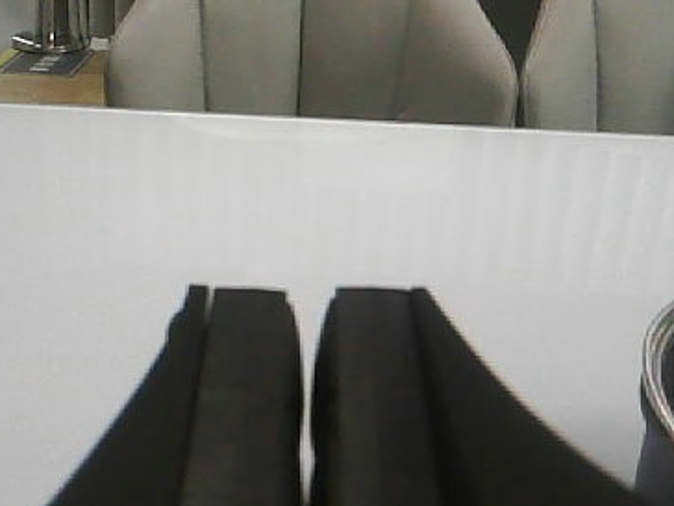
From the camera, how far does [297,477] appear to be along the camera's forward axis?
85 millimetres

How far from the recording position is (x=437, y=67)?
3.529 ft

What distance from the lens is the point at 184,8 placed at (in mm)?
1040

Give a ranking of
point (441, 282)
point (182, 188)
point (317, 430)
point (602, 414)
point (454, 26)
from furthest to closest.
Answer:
point (454, 26) → point (182, 188) → point (441, 282) → point (602, 414) → point (317, 430)

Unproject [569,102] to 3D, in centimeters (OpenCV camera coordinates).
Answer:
(28.2, -18.2, 110.0)

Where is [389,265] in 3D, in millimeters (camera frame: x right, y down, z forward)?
(34, 8, 601)

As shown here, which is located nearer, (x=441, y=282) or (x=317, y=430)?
(x=317, y=430)

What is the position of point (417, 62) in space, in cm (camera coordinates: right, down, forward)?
(9.9, -23.1, 109.0)

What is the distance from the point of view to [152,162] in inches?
28.61

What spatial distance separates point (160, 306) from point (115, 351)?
5.1cm

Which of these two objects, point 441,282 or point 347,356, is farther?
point 441,282

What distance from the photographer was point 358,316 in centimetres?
11.1

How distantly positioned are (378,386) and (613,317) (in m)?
0.492

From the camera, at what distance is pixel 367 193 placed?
2.323 ft

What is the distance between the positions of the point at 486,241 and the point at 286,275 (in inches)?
6.10

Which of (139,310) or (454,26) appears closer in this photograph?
(139,310)

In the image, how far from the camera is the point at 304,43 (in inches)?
44.42

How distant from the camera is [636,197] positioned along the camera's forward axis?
745 millimetres

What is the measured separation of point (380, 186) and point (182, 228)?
0.578 feet

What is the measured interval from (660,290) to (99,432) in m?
0.365

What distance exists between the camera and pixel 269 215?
2.161ft

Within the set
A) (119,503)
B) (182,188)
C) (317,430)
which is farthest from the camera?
(182,188)
